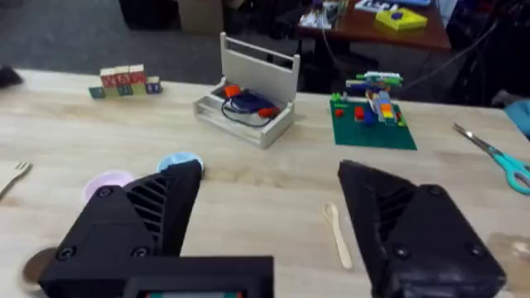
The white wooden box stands 11.1 centimeters high.
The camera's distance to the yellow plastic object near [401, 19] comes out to 140.1 centimeters.
